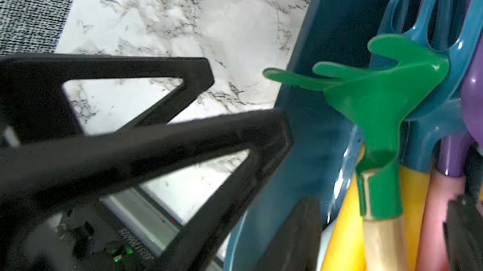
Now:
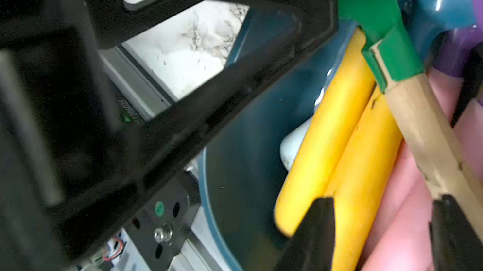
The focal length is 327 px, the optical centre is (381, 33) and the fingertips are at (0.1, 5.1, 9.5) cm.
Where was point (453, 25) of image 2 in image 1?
[448, 132]
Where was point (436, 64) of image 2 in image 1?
[438, 167]
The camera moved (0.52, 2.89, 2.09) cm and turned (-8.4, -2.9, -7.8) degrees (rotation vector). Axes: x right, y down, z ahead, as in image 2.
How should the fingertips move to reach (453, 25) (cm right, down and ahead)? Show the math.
In image 1: (448, 132)
Lens distortion: small, but non-square pixels can throw off triangulation
Depth by eye ≈ 13.4 cm
Right of the camera = (x − centre x) × depth / focal length = (453 − 381) × 13.4 / 327 = 3.0 cm
Down from the camera = (y − centre y) × depth / focal length = (25 − 33) × 13.4 / 327 = -0.3 cm
From the fingertips = (right, down, depth) − fingertips = (3.0, -0.3, 13.4) − (0.1, 5.1, 9.5) = (2.9, -5.4, 3.9) cm
Between the fingers? no
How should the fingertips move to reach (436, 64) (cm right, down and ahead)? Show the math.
In image 1: (438, 167)
Lens distortion: small, but non-square pixels can throw off triangulation
Depth by eye ≈ 14.4 cm
Right of the camera = (x − centre x) × depth / focal length = (436 − 381) × 14.4 / 327 = 2.4 cm
Down from the camera = (y − centre y) × depth / focal length = (64 − 33) × 14.4 / 327 = 1.4 cm
From the fingertips = (right, down, depth) − fingertips = (2.4, 1.4, 14.4) − (0.1, 5.1, 9.5) = (2.3, -3.7, 4.9) cm
Between the fingers? no
